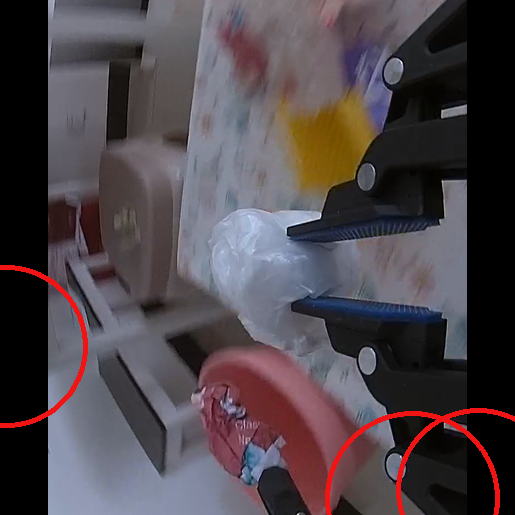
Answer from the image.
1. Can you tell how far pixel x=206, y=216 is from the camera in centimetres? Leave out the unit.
38.2
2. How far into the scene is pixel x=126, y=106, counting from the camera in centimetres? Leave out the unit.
154.5
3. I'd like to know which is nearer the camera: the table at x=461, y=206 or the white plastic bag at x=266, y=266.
white plastic bag
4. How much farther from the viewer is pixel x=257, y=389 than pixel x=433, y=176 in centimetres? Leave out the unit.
37.6
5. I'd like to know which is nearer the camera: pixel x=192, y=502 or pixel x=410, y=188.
pixel x=410, y=188
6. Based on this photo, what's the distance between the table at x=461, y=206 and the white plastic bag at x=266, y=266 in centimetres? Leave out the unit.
14.0
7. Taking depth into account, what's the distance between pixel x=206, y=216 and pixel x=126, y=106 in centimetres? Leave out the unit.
147.9
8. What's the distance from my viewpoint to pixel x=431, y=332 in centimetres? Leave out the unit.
7.0
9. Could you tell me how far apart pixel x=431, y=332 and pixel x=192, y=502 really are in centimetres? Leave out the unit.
111.1
